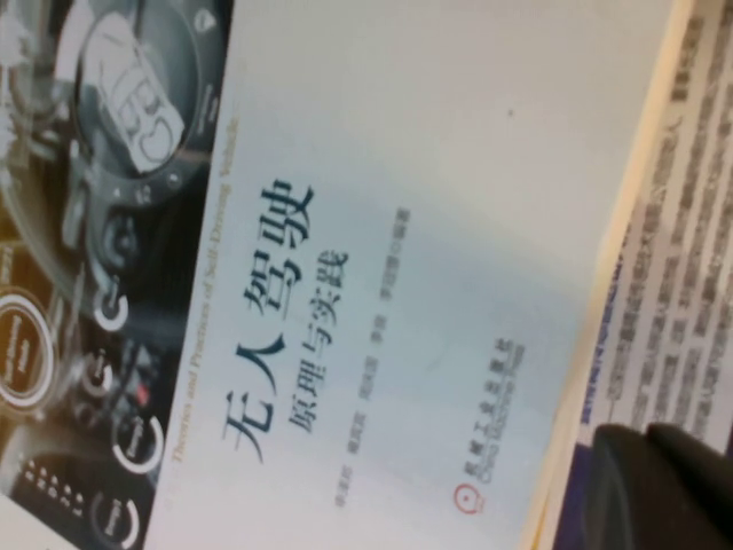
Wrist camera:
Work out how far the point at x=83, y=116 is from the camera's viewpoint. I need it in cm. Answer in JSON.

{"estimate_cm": 19.7}

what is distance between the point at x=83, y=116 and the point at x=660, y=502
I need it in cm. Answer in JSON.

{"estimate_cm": 17.6}

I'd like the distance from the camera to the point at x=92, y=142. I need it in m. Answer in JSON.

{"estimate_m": 0.195}

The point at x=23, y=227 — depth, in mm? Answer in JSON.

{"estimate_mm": 218}

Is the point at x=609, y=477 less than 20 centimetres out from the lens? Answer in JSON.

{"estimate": true}

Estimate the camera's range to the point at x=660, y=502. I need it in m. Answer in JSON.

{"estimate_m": 0.089}

